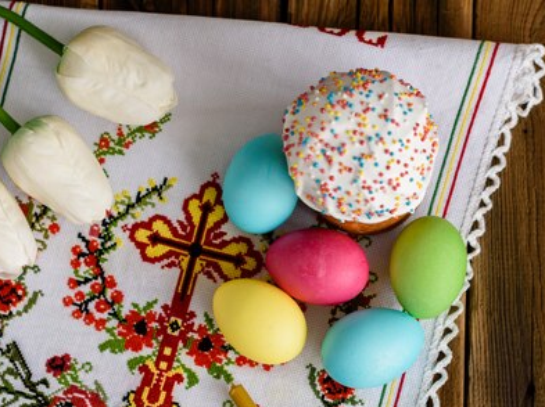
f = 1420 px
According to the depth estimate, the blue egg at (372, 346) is 77 cm from the camera.
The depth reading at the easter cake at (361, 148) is 74 cm.
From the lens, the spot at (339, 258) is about 77 cm away.
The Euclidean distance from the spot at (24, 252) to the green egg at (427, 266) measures 23 cm.
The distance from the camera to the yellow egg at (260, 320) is 77 cm.
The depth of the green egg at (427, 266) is 77 cm.
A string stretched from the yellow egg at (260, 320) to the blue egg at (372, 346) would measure 6 cm.
